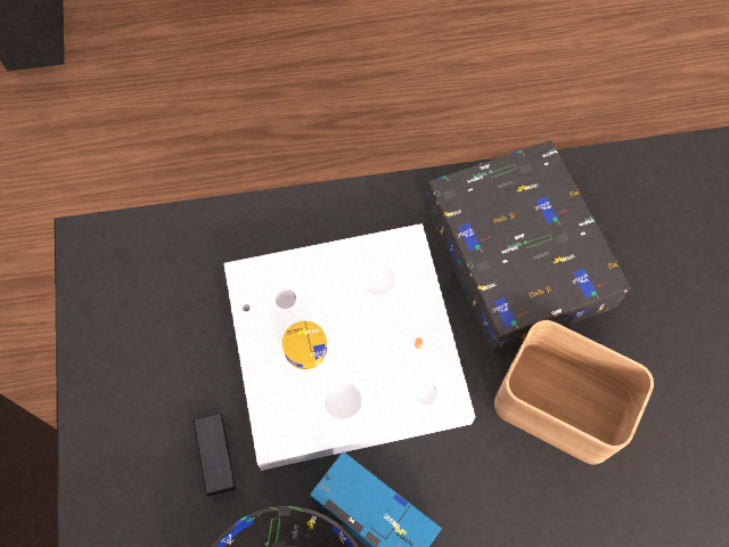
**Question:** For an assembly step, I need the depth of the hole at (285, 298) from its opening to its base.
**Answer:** 1.6 centimetres.

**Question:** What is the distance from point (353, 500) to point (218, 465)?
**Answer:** 11.8 centimetres.

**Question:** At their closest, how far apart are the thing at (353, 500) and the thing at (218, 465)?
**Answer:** 6.3 centimetres.

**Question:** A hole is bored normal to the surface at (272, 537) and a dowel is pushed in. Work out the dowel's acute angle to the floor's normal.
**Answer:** 60 deg.

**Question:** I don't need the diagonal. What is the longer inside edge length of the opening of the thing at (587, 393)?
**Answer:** 9.9 centimetres.

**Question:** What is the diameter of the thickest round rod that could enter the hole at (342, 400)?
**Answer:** 3.1 centimetres.

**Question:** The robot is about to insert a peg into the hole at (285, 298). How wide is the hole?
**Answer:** 1.9 centimetres.

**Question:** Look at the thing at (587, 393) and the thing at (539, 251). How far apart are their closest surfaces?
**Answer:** 0.4 centimetres.

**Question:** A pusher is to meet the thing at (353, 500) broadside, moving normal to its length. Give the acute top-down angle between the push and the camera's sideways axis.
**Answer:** 52 deg.

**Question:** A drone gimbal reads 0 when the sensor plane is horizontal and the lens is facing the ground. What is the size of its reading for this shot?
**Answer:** 23 deg.

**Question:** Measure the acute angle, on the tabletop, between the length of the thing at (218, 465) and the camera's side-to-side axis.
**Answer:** 76 deg.

